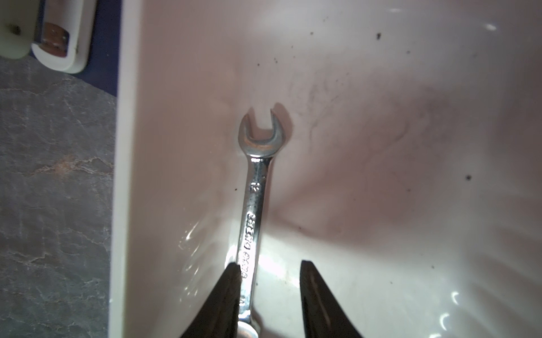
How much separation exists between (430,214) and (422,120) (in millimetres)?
48

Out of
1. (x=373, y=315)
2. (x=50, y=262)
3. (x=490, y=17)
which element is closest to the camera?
(x=490, y=17)

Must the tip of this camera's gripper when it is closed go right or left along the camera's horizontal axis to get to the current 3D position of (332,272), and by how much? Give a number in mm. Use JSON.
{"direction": "right", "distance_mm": 39}

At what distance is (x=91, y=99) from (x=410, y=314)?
24.2cm

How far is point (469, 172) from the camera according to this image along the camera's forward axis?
0.098 meters

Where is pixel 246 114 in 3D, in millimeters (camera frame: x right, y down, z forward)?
(-12, -29, 111)

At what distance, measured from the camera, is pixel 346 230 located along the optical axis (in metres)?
0.112

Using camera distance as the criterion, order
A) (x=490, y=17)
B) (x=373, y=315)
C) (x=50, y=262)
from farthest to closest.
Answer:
(x=50, y=262) → (x=373, y=315) → (x=490, y=17)

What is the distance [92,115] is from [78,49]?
0.129 ft

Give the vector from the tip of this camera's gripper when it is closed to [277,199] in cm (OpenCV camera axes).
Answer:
(0.5, -3.2, 2.1)

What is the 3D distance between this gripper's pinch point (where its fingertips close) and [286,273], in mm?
31

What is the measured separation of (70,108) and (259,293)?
176 millimetres

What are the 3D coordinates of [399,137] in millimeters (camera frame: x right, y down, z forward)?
(70, -15, 100)

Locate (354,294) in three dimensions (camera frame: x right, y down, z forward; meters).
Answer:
(0.053, 0.073, 0.117)

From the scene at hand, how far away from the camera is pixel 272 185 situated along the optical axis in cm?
11.5

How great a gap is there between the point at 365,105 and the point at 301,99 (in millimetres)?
34

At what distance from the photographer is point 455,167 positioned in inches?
3.86

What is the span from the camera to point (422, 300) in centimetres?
11.1

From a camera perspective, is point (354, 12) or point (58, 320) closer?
point (354, 12)

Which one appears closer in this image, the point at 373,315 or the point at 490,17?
the point at 490,17

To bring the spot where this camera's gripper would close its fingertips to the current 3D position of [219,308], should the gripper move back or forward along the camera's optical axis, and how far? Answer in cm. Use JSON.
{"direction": "back", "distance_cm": 3.0}

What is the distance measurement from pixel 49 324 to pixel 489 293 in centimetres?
32.1

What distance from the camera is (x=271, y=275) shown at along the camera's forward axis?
0.403 feet

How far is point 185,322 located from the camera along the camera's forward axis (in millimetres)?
138

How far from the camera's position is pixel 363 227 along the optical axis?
0.110 metres

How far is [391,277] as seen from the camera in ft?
0.367
